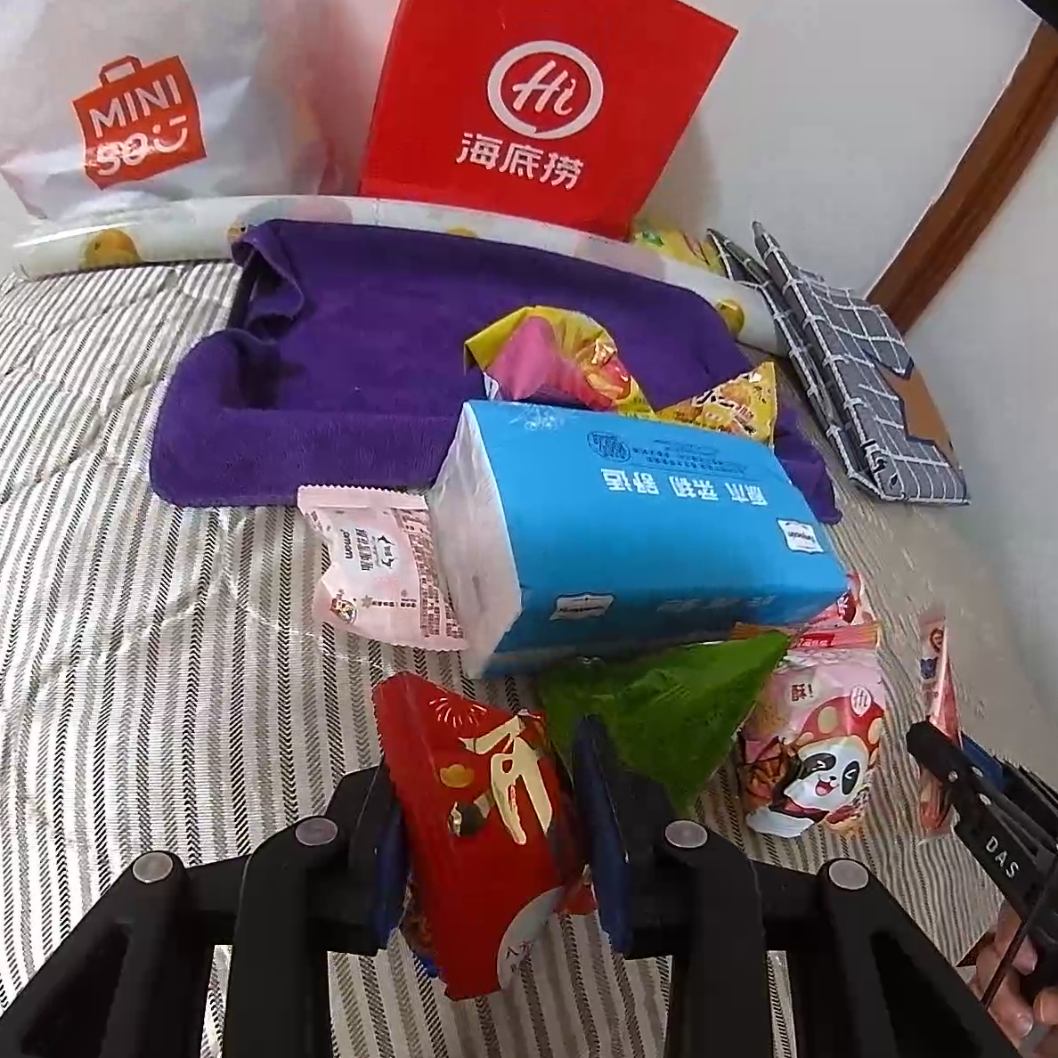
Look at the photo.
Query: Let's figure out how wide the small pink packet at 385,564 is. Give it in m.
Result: 0.042
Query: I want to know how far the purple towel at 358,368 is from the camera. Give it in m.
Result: 0.259
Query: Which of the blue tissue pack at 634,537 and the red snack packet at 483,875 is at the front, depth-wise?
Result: red snack packet
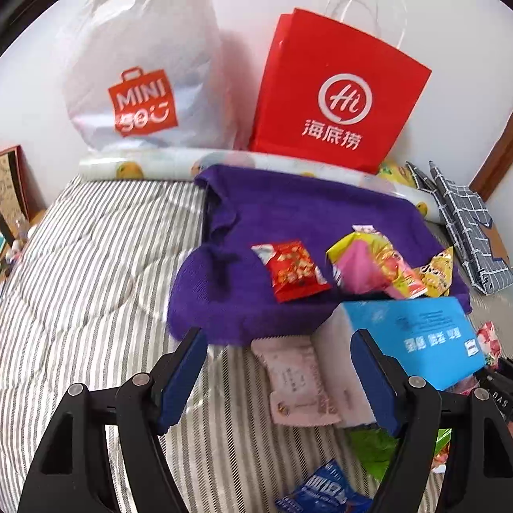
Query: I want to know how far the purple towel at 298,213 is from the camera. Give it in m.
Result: 0.310
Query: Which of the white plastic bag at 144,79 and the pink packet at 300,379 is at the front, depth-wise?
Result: pink packet
